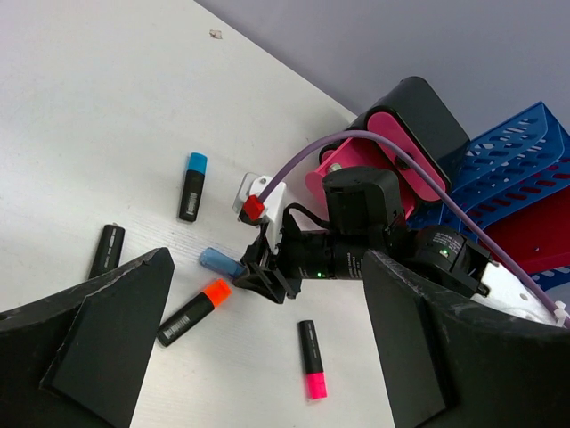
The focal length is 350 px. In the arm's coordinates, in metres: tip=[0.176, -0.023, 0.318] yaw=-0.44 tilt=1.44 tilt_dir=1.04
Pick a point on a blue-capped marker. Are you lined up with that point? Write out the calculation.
Blue-capped marker: pixel (191, 185)
Spot straight below the gripper: (107, 352)
Error right in the picture ≈ 0.054 m
Error up in the picture ≈ 0.223 m
Picture right, in the arm's axes = (cos(yaw), sin(yaw)) = (cos(-0.44), sin(-0.44)) = (0.905, -0.426)
Picture up, in the arm's axes = (-sin(yaw), cos(yaw)) = (0.426, 0.905)
Move = error right × picture right + error up × picture up = 0.054 × (0.905, -0.426) + 0.223 × (0.426, 0.905) = (0.144, 0.179) m
New position = tip + move = (0.176, -0.023) + (0.144, 0.179) = (0.320, 0.156) m
Distance to move = √(0.144² + 0.179²) = 0.230 m
Lined up (within 0.02 m)? 0.230 ≥ 0.02, so no
